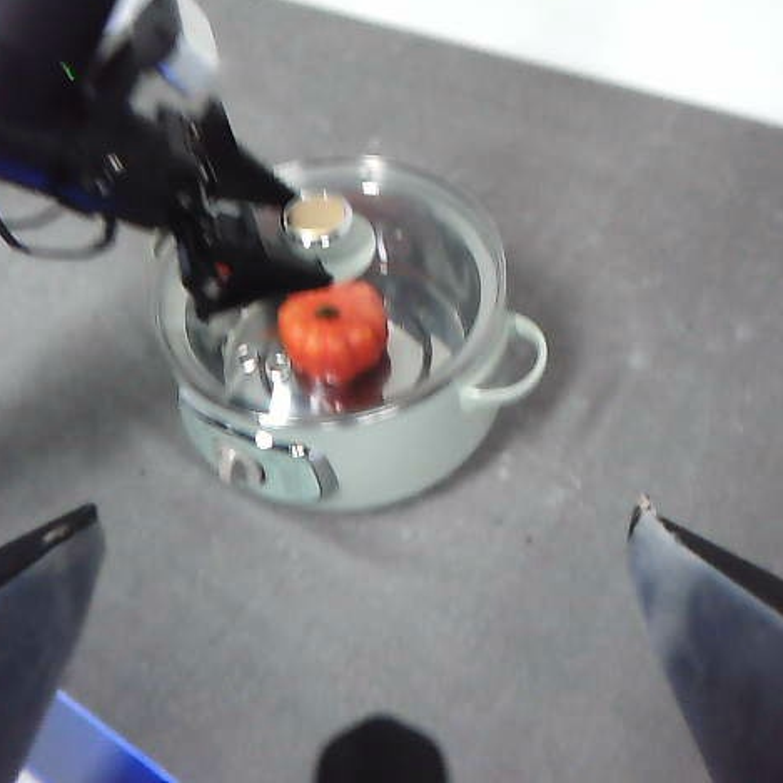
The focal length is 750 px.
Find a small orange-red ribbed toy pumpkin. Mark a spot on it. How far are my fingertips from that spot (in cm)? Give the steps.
Where the fingertips would meet: pixel (368, 525), depth ≈ 13.4 cm
Small orange-red ribbed toy pumpkin: pixel (333, 329), depth ≈ 52.3 cm
Ahead = object depth − fingertip depth = 52.3 − 13.4 = 38.9 cm
Right of the fingertips ≈ -2.5 cm
Down from the fingertips ≈ -6.1 cm
Total distance = √(ahead² + right² + down²) = √(38.9² + (-2.5)² + (-6.1)²) = 39.5 cm
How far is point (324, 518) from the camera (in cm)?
55.7
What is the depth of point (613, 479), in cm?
55.6
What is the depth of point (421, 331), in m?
0.604
